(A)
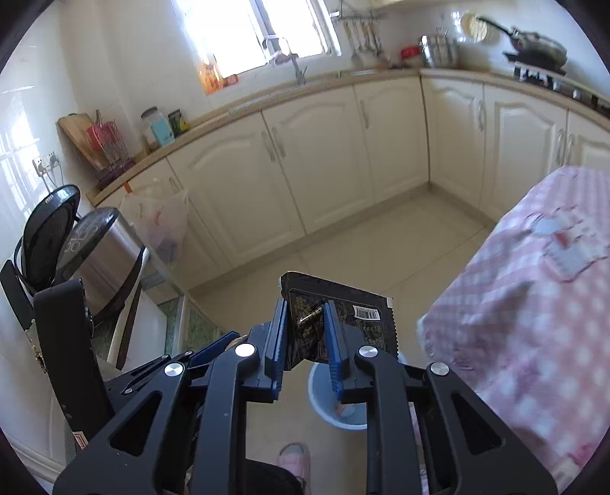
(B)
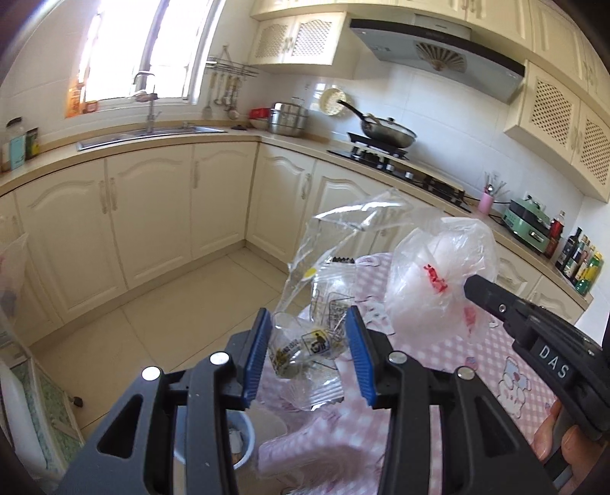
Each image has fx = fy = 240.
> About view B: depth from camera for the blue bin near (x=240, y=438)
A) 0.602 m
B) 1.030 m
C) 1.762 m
A) 0.602 m
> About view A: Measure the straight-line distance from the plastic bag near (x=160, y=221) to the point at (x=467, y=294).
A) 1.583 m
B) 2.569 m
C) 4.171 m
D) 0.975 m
D) 0.975 m
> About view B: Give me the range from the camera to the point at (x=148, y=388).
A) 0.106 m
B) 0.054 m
B) 0.054 m
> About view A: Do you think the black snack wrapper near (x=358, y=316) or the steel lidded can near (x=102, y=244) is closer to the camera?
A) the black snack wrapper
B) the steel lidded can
A) the black snack wrapper
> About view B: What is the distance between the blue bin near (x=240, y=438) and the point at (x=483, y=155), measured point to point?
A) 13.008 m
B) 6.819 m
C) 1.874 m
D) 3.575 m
C) 1.874 m
